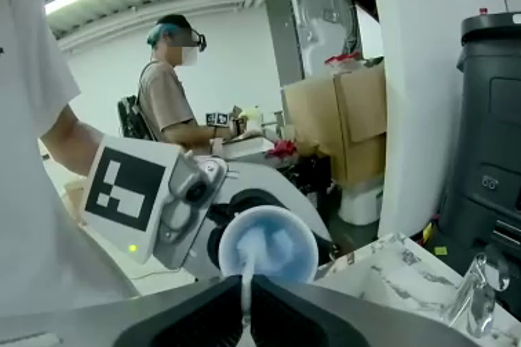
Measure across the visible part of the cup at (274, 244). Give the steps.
Physical size ≈ 7.2 cm
Edges: (219, 244), (316, 244)
Size in the image = 316 - 219 = 97 px
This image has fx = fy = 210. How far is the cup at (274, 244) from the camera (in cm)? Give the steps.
Distance from the camera = focal length × physical size / size in the image = 210 × 7.2 / 97 = 15.6 cm
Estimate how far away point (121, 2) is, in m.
2.13
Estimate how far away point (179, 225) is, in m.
0.15
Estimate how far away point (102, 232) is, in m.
0.13
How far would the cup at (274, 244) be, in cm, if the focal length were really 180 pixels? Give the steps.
Distance from the camera = focal length × physical size / size in the image = 180 × 7.2 / 97 = 13.4 cm
